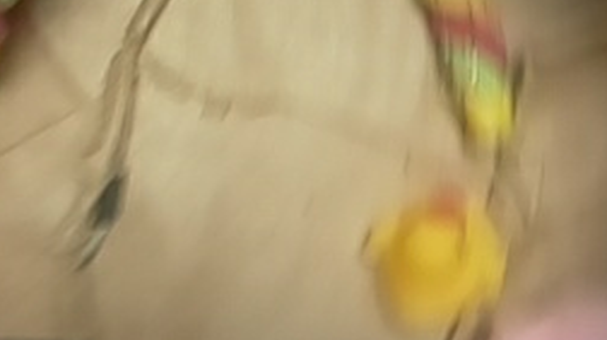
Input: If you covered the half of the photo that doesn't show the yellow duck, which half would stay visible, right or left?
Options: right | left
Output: right
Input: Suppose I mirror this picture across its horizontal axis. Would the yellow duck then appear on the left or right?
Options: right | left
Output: right
